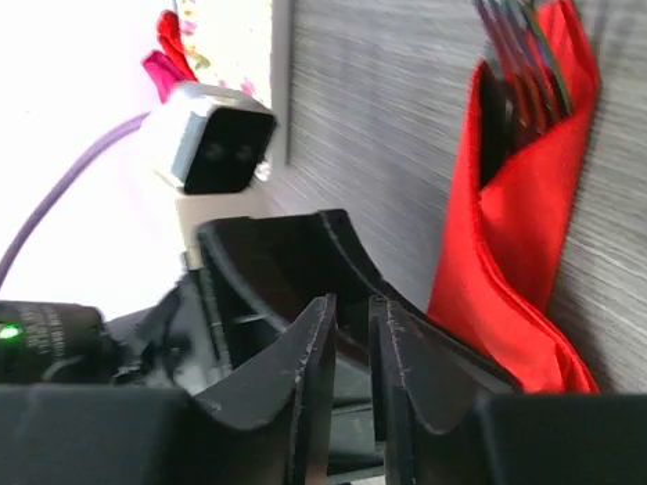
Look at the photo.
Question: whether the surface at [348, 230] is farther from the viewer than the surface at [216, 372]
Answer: Yes

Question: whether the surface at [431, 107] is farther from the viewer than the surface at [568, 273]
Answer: Yes

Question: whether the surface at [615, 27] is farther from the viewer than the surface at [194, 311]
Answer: No

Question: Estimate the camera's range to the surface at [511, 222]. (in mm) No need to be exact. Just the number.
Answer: 170

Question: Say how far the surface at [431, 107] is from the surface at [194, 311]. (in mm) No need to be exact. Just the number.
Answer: 123

